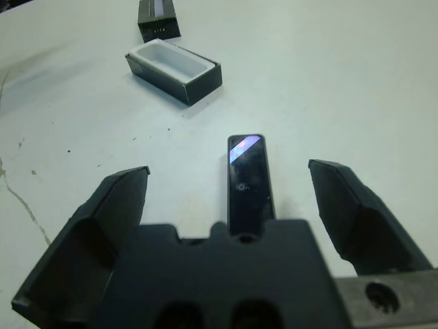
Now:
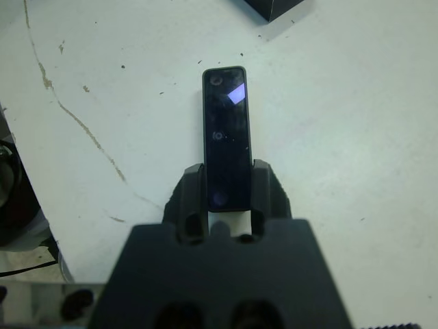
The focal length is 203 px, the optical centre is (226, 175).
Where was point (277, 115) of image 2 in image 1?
[198, 168]
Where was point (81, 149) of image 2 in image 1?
[16, 224]
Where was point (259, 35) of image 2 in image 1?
[182, 115]
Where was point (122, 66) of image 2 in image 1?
[68, 151]
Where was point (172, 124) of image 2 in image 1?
hidden
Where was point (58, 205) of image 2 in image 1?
out of view
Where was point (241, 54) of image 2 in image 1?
[168, 129]
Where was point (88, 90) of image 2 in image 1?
[35, 173]
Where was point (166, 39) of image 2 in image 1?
[109, 127]
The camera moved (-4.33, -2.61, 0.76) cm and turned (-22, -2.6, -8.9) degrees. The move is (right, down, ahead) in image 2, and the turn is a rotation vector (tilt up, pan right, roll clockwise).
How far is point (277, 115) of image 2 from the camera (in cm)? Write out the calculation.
In image 1: (198, 168)
Lens distortion: small
With the camera's turn undone = (198, 168) rotated by (22, 2.6, 8.9) degrees = (213, 81)
Shift in x = 213 - 277 = -64 px
Pixels from centre = 213 - 226 = -13 px
Depth = (focal length * move right - pixels from centre * move ahead) / shift = (203 * (-4.33) - (-13) * 0.76) / (-64) = (-878.99 - (-9.88)) / (-64) = -869.11 / (-64) = 13.6 cm
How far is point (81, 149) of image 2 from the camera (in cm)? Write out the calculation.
In image 1: (16, 224)
Lens distortion: too large to triangulate
Depth by eye ~ 13.8 cm
